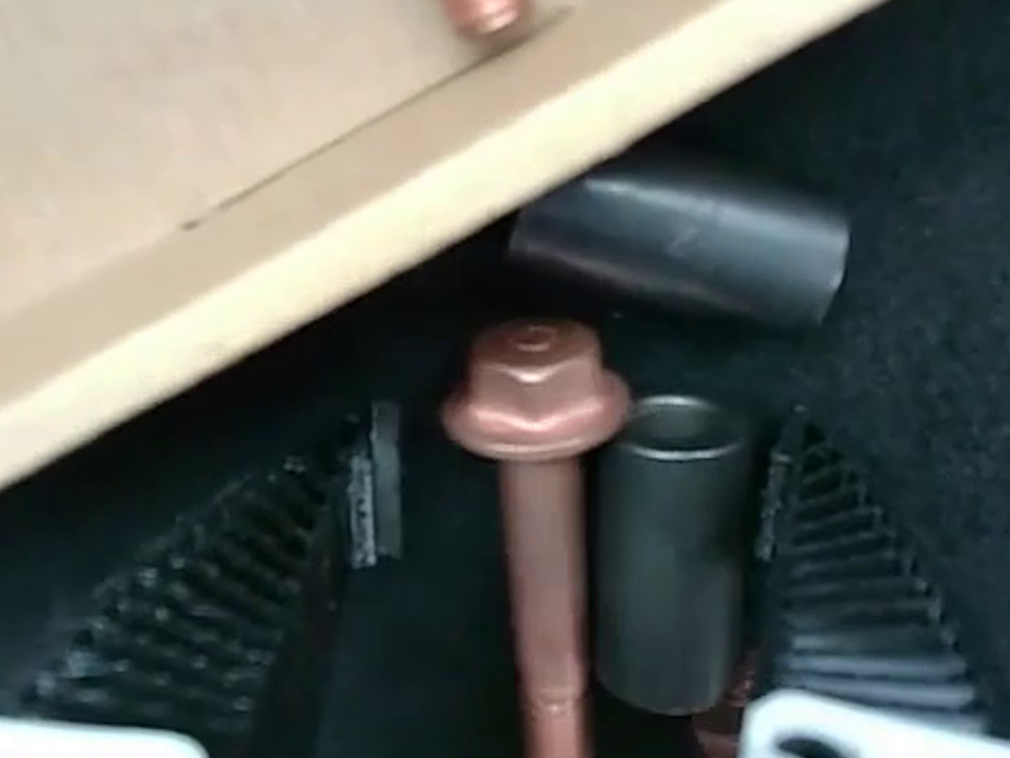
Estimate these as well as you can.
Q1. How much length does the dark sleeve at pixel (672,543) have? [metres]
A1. Around 0.038 metres long.

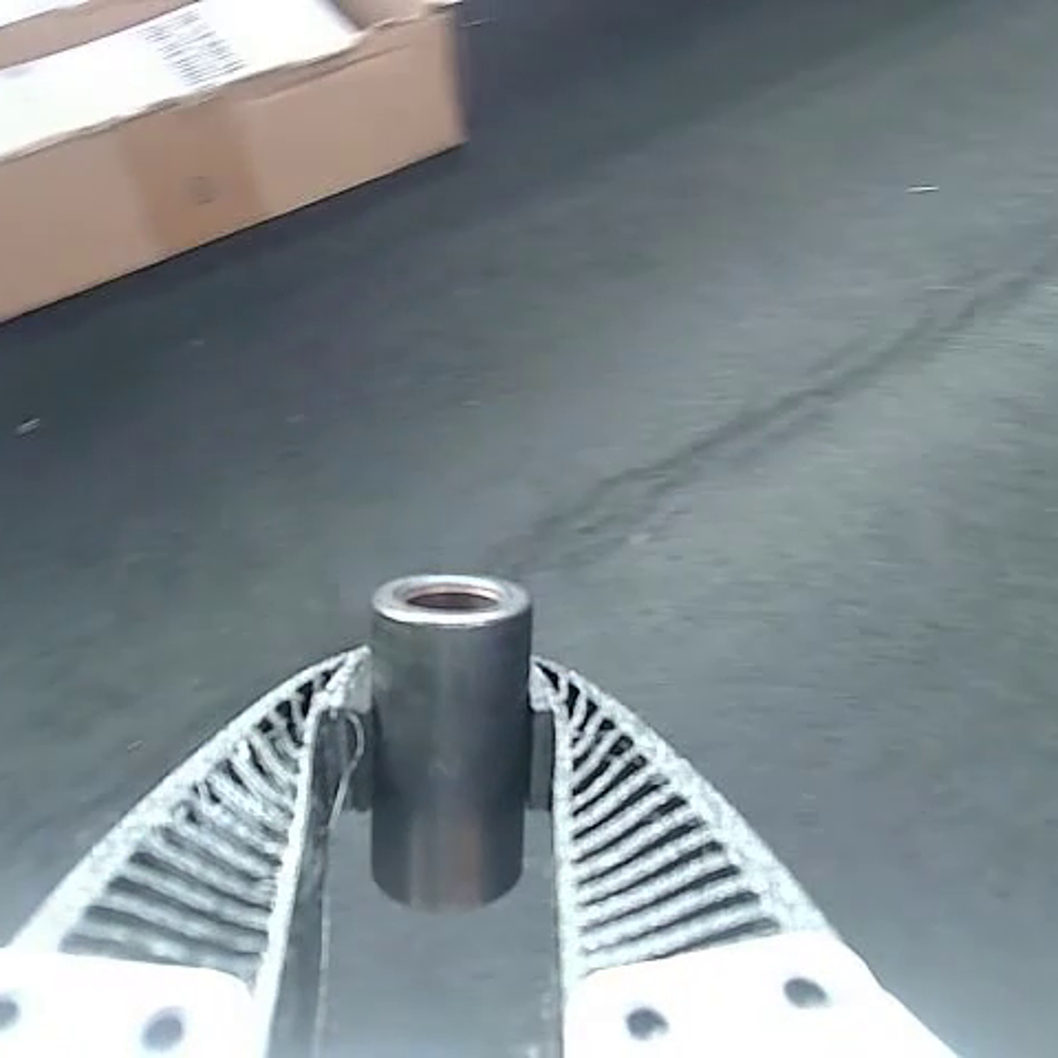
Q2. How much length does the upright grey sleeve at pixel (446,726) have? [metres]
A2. Around 0.039 metres long.

